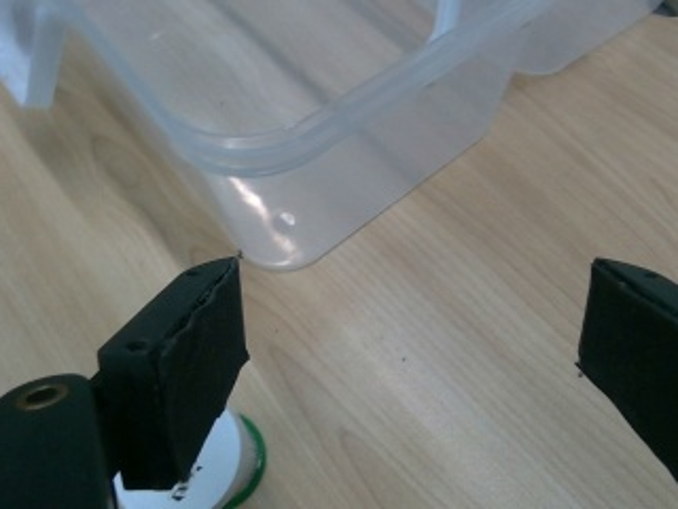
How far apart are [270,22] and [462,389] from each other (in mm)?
264

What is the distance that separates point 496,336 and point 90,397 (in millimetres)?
188

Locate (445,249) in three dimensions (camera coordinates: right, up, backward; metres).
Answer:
(0.056, 0.003, -0.237)

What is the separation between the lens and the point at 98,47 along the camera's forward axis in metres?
0.17

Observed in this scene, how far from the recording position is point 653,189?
252 millimetres

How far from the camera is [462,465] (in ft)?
0.63

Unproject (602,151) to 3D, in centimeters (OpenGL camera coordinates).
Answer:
(15.8, 6.2, -26.4)

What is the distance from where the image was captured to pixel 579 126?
273mm

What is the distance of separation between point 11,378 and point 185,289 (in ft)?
0.59

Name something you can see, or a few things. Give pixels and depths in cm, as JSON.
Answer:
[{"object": "jar", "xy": [232, 467], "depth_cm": 14.6}]

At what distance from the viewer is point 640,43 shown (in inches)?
12.05

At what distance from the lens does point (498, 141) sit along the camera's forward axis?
10.58 inches

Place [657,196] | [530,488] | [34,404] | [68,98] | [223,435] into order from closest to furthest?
1. [34,404]
2. [223,435]
3. [530,488]
4. [657,196]
5. [68,98]

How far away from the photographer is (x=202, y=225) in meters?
0.25

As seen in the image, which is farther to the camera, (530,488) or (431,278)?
(431,278)

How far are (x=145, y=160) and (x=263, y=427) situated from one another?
0.529 feet

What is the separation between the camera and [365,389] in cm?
20.7

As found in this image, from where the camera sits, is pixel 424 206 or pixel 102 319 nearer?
pixel 102 319
